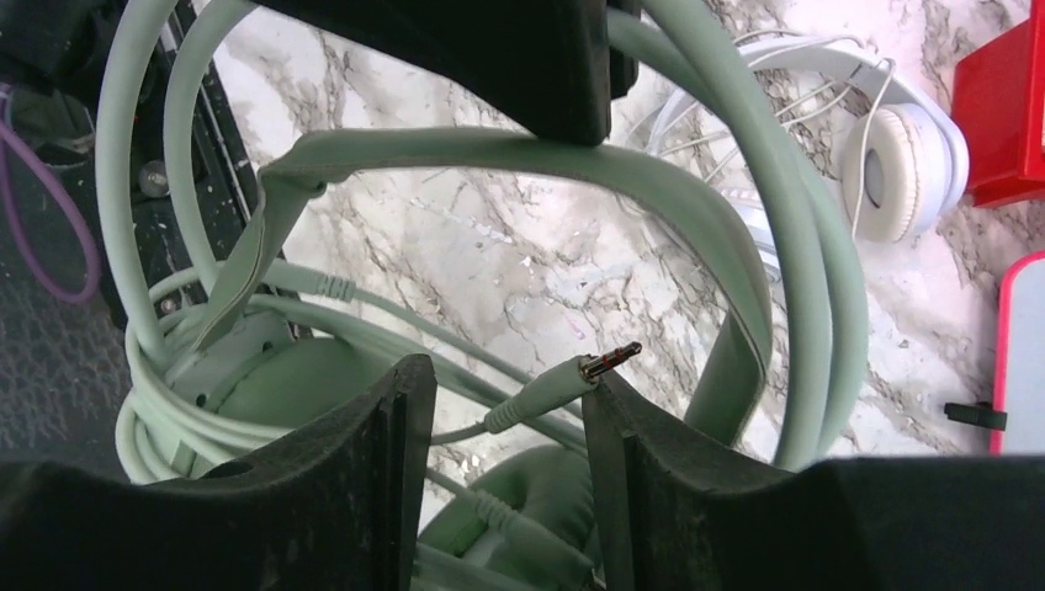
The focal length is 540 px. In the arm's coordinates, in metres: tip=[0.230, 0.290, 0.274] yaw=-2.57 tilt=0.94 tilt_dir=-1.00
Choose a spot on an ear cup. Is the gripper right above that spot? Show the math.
Ear cup: at (905, 154)
Going straight down, the gripper lands at: (524, 347)
Offset right in the image ~ 0.241 m
Offset up in the image ~ 0.117 m
Image right, in the arm's axes = (cos(yaw), sin(yaw)) = (cos(-2.57), sin(-2.57)) = (-0.841, -0.541)
Image up, in the arm's axes = (-sin(yaw), cos(yaw)) = (0.541, -0.841)
Move = offset right * image right + offset up * image up = 0.241 * (-0.841, -0.541) + 0.117 * (0.541, -0.841) = (-0.139, -0.229) m
Target = tip + move = (0.230, 0.290) + (-0.139, -0.229) = (0.091, 0.061) m
Distance to move = sqrt((-0.139)**2 + (-0.229)**2) = 0.268 m
Lined up (within 0.02 m)? 0.268 >= 0.02, so no
